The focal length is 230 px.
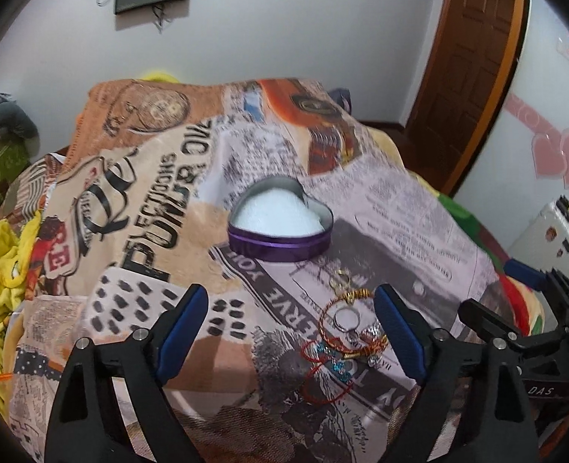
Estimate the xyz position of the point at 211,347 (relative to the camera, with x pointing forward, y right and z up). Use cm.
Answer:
(12.8, -4.7, -7.4)

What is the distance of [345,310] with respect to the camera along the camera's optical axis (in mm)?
180

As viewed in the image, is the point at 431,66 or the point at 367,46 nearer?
the point at 367,46

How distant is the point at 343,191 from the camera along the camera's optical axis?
0.973ft

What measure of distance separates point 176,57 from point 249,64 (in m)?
0.45

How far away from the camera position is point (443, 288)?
7.33 inches

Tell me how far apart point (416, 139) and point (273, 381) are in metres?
2.25

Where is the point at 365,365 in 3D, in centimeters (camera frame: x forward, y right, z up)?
(14.2, 5.9, -10.0)

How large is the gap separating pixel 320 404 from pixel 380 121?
223.0cm

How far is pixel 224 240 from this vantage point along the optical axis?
229 mm

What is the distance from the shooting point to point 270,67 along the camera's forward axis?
115.6 cm

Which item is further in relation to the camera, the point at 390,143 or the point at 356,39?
the point at 356,39

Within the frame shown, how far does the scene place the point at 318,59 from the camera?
3.957 feet

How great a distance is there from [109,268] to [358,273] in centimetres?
21.5

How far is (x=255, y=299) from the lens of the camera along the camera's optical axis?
0.18 m

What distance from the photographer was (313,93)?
63.8 cm

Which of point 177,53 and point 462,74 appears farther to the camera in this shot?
point 462,74
